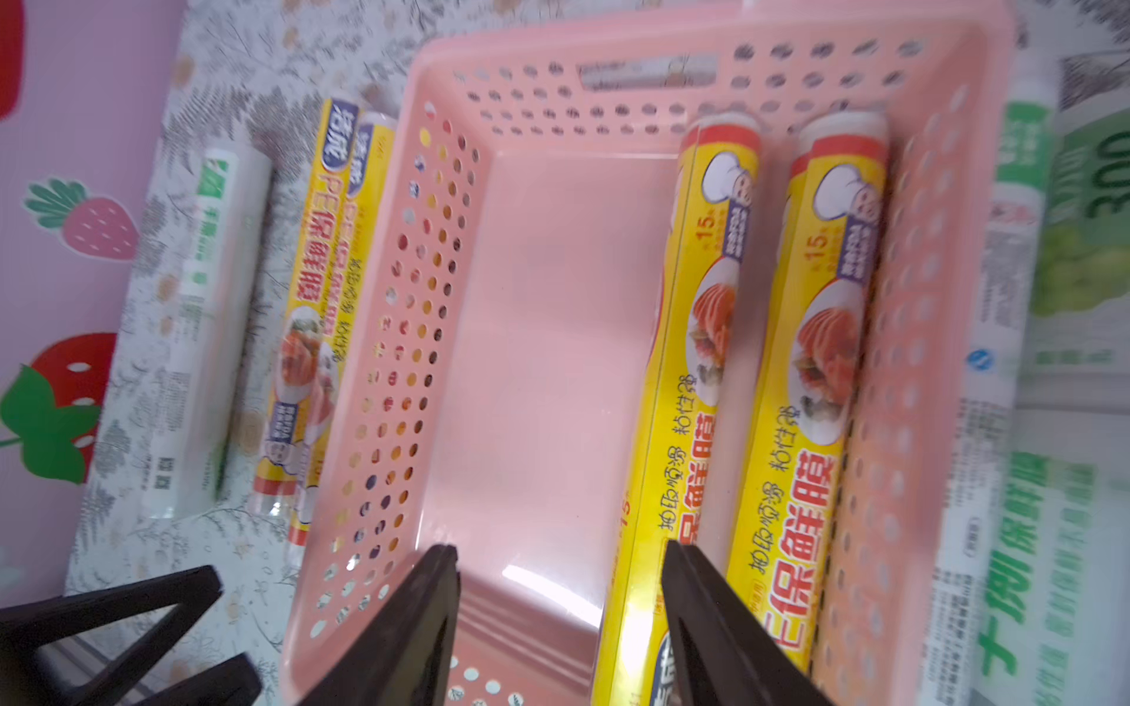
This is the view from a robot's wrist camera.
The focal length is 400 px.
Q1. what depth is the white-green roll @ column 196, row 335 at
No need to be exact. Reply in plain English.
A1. Along the camera's viewing axis, the white-green roll @ column 196, row 335 is 33 centimeters out.

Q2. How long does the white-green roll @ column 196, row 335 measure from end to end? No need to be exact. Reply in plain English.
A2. The estimated length of the white-green roll @ column 196, row 335 is 36 centimeters.

